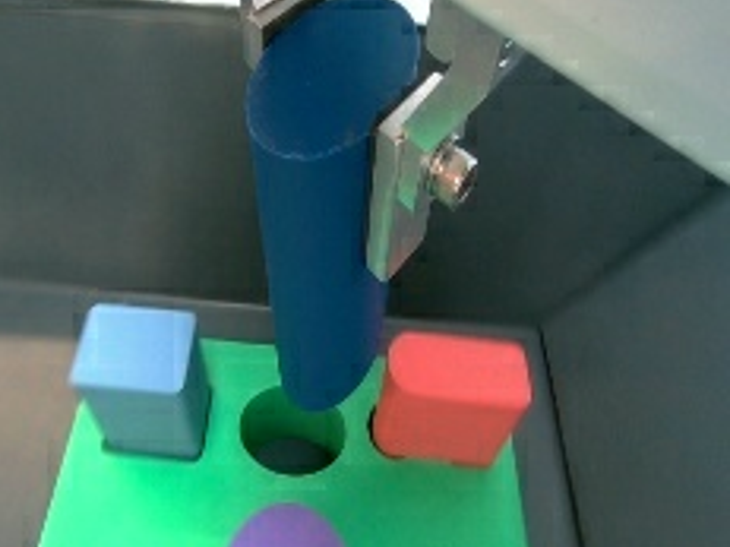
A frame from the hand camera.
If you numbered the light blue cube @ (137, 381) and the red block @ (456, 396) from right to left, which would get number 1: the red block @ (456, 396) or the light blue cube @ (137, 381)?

the red block

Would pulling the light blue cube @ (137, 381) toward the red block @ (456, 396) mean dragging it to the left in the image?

no

